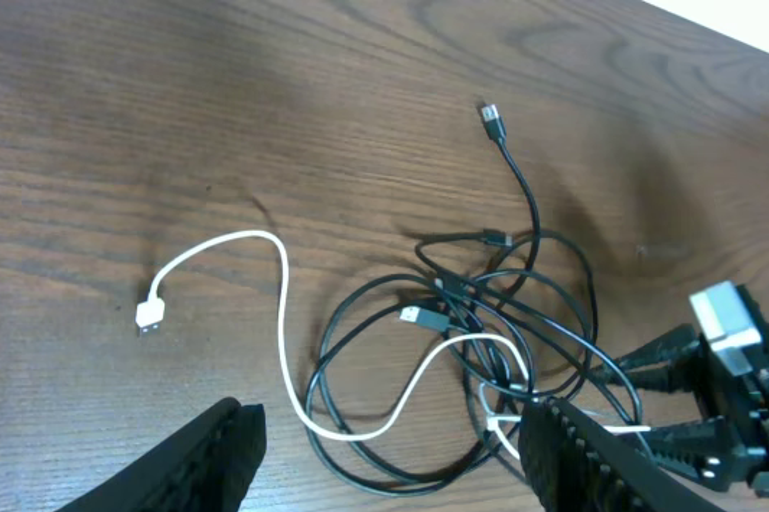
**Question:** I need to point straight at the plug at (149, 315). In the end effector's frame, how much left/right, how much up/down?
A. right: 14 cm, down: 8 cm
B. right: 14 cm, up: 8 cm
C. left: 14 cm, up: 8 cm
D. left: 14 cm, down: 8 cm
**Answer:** D

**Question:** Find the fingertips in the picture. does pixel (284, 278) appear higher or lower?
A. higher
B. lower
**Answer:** A

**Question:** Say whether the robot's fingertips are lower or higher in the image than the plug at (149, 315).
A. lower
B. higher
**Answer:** A

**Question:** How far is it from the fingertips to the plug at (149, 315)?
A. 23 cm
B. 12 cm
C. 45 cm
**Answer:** A

